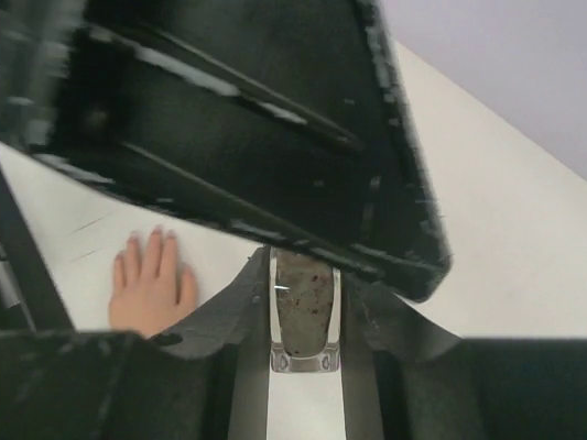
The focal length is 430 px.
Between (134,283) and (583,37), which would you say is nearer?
(134,283)

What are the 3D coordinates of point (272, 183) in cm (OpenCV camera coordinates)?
(-0.4, -0.7, 8.4)

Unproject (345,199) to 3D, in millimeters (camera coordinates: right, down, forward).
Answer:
(10, -4, 86)

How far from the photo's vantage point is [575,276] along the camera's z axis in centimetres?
54.7

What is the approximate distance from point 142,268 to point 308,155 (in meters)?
0.445

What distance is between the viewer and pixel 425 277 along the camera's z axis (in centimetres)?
9.3

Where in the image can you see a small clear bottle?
[305,314]

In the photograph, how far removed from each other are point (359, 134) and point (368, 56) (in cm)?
1.4

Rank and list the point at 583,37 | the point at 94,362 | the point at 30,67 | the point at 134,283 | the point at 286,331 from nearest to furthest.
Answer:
the point at 94,362, the point at 30,67, the point at 286,331, the point at 134,283, the point at 583,37

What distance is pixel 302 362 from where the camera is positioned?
0.128 metres

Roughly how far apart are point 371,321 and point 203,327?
33 millimetres

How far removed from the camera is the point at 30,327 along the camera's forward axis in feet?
1.560

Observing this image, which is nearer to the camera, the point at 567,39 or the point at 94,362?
the point at 94,362

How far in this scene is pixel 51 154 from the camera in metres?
0.071

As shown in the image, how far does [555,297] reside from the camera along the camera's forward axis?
52.8 centimetres

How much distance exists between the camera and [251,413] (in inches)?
3.56

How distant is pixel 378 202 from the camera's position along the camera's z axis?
0.086m

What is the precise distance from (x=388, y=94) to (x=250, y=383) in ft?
0.207
